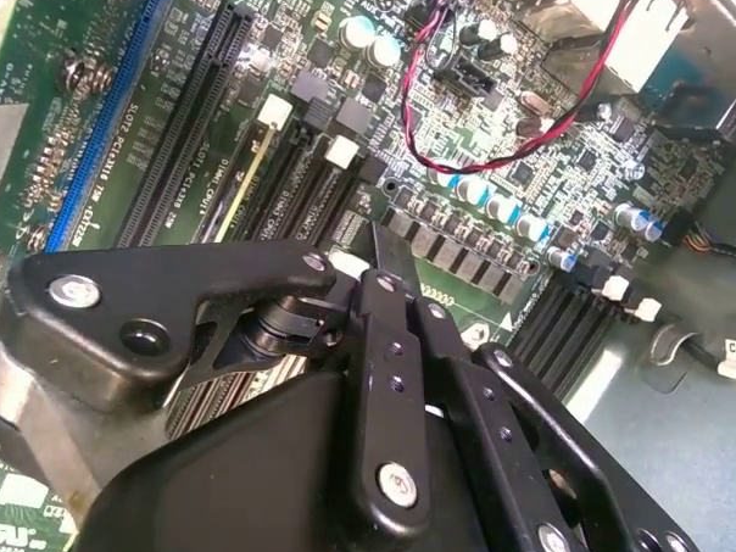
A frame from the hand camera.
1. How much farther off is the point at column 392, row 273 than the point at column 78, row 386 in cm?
6.8
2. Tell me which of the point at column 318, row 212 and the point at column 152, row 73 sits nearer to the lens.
point at column 152, row 73
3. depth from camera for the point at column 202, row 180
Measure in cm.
14.1
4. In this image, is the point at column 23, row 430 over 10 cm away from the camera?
No
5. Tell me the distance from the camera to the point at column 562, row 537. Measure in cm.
6.7
